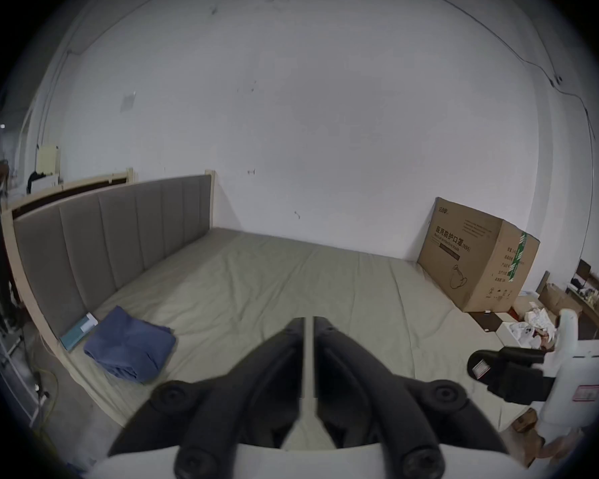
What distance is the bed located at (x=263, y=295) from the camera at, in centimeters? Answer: 65.8 cm
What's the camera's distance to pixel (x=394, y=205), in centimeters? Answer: 112.9 cm
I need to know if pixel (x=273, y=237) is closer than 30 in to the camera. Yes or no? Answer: No
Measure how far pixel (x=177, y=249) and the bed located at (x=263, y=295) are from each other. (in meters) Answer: 0.561 m
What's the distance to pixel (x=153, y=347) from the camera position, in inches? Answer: 13.0 in
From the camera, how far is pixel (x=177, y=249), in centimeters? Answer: 86.1 cm
